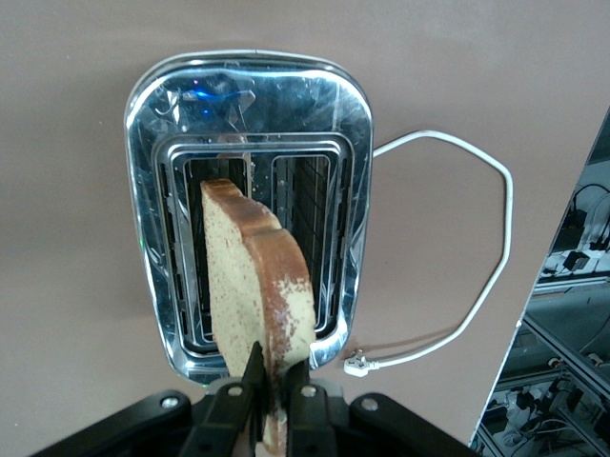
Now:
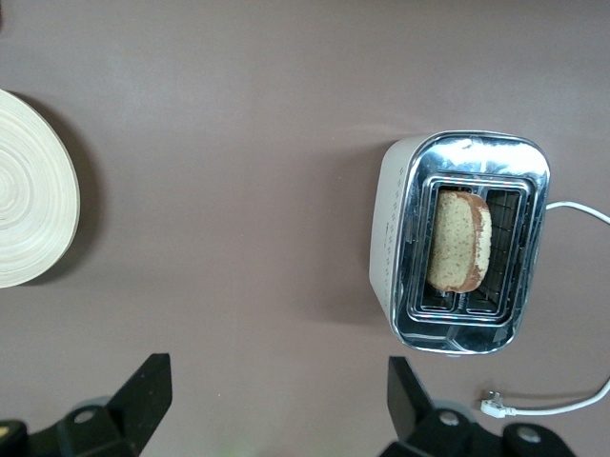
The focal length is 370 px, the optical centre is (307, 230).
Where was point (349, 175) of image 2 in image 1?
[114, 118]
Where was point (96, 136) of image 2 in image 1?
out of view
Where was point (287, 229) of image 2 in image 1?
[37, 210]
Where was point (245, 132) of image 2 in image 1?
out of view
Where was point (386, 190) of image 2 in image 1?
hidden
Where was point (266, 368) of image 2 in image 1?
[72, 383]
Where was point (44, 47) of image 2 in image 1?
out of view
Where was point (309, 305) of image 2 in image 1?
[107, 302]
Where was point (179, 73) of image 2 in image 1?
out of view
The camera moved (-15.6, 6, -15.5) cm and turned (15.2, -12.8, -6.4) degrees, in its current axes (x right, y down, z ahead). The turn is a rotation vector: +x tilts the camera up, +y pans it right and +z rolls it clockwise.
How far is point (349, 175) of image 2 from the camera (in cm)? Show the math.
In image 1: (114, 118)
Lens distortion: small
Corrected for the turn = (114, 118) rotated by (-15.2, 12.8, 6.4) degrees = (222, 210)
Parallax in x = 222 − 349 = -127 px
Pixels from centre = 222 − 307 = -85 px
Depth = (focal length × move right − pixels from centre × move ahead) / parallax = (370 × (-15.6) − (-85) × (-15.5)) / (-127) = (-5772 − 1317.5) / (-127) = -7089.5 / (-127) = 55.8 cm
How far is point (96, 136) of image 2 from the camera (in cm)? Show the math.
In image 1: out of view, so can't triangulate
Depth ≈ 54.9 cm
